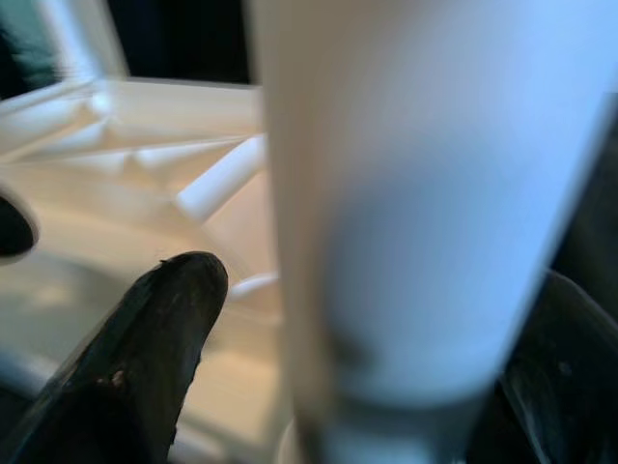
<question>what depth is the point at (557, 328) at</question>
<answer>5.9 centimetres</answer>
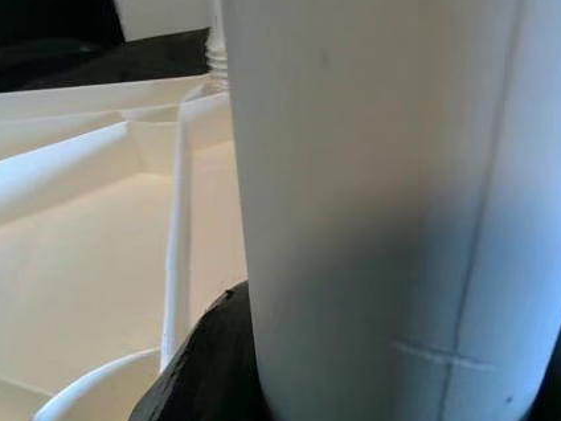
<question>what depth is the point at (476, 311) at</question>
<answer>5.0 centimetres</answer>
